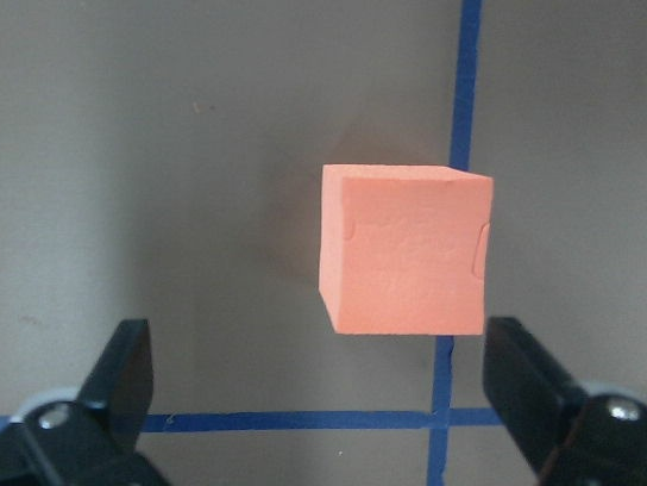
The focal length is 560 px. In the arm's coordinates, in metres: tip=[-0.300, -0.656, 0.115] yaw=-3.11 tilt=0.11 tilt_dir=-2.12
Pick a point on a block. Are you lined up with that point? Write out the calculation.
Block: pixel (404, 229)
Spot straight below the gripper: (290, 248)
Gap right in the picture ≈ 0.041 m
Gap up in the picture ≈ 0.019 m
Picture right, in the arm's axes = (cos(yaw), sin(yaw)) = (cos(-3.11), sin(-3.11)) = (-1.000, -0.032)
Picture up, in the arm's axes = (-sin(yaw), cos(yaw)) = (0.032, -1.000)
Move = gap right · picture right + gap up · picture up = 0.041 · (-1.000, -0.032) + 0.019 · (0.032, -1.000) = (-0.040, -0.020) m
New position = tip + move = (-0.300, -0.656) + (-0.040, -0.020) = (-0.340, -0.676) m
Length of the move = √((-0.040)² + (-0.020)²) = 0.045 m
Lined up (within 0.02 m)? 0.045 ≥ 0.02, so no
